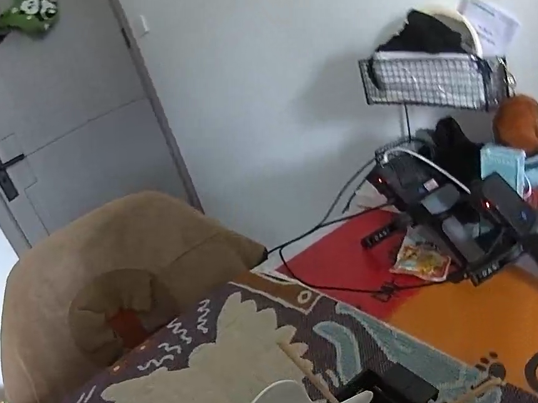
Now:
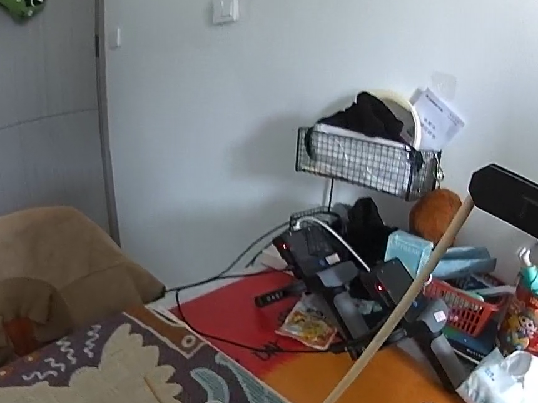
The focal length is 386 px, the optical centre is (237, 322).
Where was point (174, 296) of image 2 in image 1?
[278, 255]
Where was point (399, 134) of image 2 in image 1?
[460, 46]
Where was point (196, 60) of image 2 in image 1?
[230, 23]
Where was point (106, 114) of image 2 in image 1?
[156, 98]
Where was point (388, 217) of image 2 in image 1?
[473, 133]
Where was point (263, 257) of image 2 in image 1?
[358, 198]
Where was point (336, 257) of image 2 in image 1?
[434, 183]
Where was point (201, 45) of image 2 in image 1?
[230, 7]
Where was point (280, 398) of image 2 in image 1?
[410, 339]
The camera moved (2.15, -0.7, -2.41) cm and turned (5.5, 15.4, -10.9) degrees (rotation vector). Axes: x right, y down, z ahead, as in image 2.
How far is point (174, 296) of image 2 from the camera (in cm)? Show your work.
Same point in image 1: (278, 255)
Lens distortion: small
Without the rotation = (278, 255) rotated by (-5.5, -15.4, 10.9) degrees = (183, 291)
Parallax in x = 183 - 174 = 9 px, too small to triangulate
Depth by eye ≈ 70.2 cm
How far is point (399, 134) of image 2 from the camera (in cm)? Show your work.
Same point in image 1: (460, 46)
Lens distortion: too large to triangulate
Depth by eye ≈ 56.8 cm
